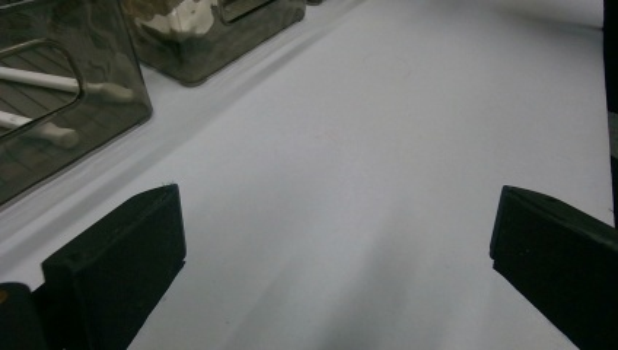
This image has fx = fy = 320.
Input: Camera distance of pixel <175, 166> in m? Just the number.
Output: 0.174
Input: For the white mat seen at <379, 146> and pixel <592, 60>, whose distance to the camera is larger?
Output: pixel <592, 60>
Input: Give me the depth of pixel <570, 166>. Measure in m. Just the number.
Output: 0.207
Input: Which object has the greater depth, pixel <282, 59> or pixel <105, 130>?
Output: pixel <282, 59>
